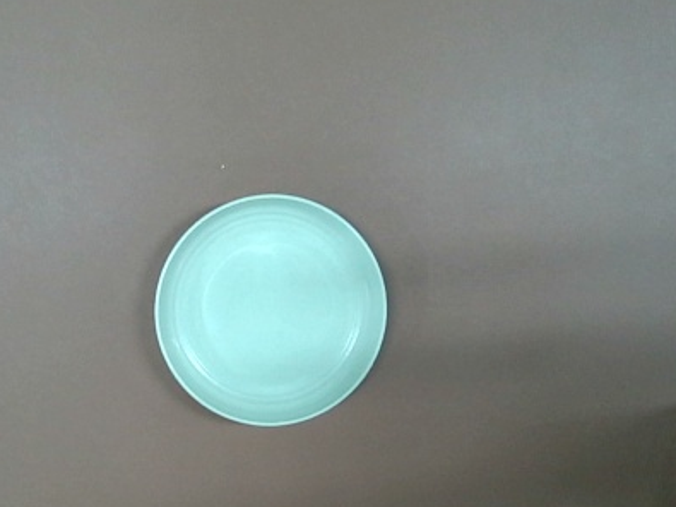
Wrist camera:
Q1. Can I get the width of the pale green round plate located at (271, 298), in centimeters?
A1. ~18.1 centimeters

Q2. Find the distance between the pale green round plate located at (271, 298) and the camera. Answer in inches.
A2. ~21.2 inches

